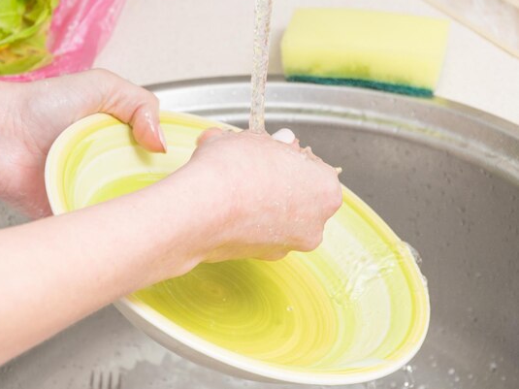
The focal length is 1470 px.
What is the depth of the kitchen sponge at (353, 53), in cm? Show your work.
Opposite edges: (282, 38), (443, 59)
Actual size ~ 10.3 cm
Apparent size = sqrt((443 - 282)**2 + (59 - 38)**2) = 162 px
Distance from the camera = focal length * actual size / apparent size = 1470 * 10.3 / 162 = 93.5 cm
